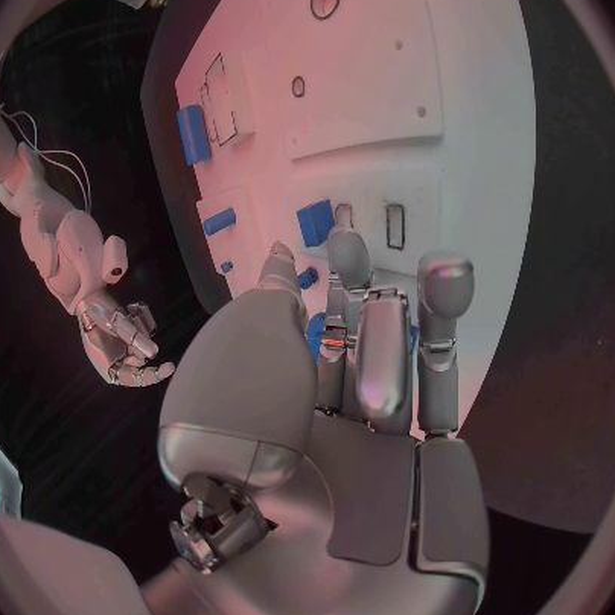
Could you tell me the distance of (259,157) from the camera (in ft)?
0.562

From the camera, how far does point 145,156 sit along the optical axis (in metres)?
0.536

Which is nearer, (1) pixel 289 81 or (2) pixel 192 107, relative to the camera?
(1) pixel 289 81

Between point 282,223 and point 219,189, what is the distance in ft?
0.386

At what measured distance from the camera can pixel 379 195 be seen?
114 millimetres

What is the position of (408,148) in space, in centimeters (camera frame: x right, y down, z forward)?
(5.7, -7.1, 9.5)

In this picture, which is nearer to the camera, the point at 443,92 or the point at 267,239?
the point at 443,92

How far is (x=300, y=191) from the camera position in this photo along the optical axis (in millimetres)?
154

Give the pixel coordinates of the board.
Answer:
(393, 64)

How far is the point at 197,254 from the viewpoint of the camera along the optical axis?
1.446 feet

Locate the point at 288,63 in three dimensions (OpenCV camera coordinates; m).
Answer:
(-0.013, -0.135, 0.103)

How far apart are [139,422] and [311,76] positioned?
1075 mm

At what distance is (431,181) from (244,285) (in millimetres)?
257

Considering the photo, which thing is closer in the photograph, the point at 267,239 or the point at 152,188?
the point at 267,239

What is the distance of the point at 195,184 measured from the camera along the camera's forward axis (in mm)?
292

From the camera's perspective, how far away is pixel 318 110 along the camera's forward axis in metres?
0.110

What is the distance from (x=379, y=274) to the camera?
14.5cm

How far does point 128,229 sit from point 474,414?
982 millimetres

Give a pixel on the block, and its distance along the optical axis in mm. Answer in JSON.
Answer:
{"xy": [312, 223], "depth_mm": 134}
